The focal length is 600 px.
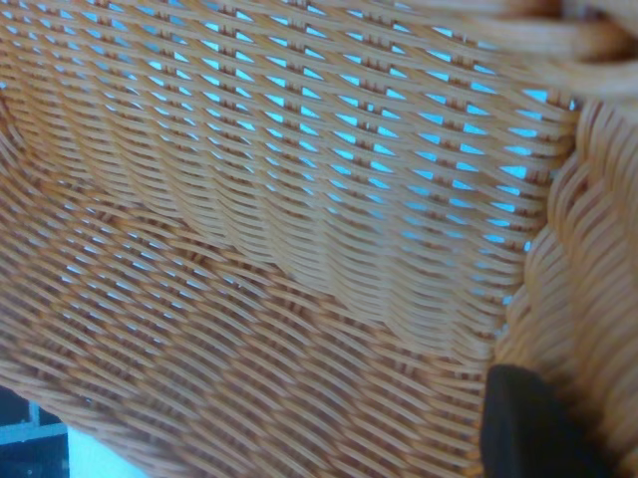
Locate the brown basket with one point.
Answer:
(250, 250)

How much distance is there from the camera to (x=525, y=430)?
0.317 ft

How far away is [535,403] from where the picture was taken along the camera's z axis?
103 mm

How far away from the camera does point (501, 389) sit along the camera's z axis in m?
0.112
